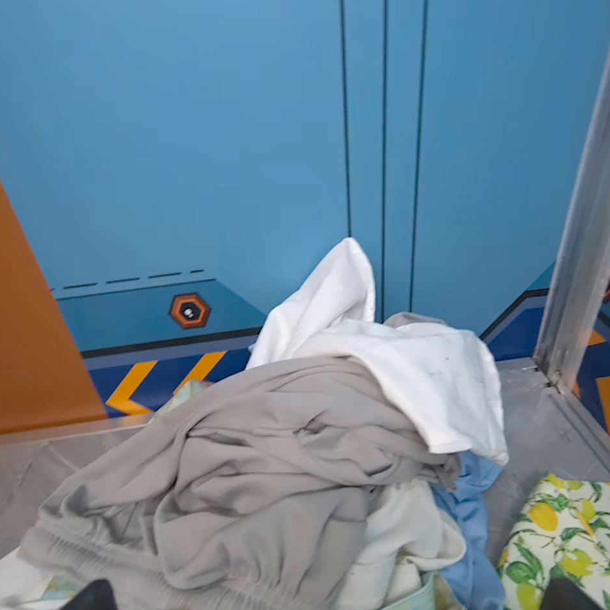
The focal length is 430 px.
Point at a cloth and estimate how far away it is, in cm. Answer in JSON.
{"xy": [430, 363], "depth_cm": 32.7}
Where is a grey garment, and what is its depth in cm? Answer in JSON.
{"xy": [233, 535], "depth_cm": 26.6}
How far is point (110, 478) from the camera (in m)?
0.398
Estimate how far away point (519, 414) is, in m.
0.490
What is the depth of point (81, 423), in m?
0.539
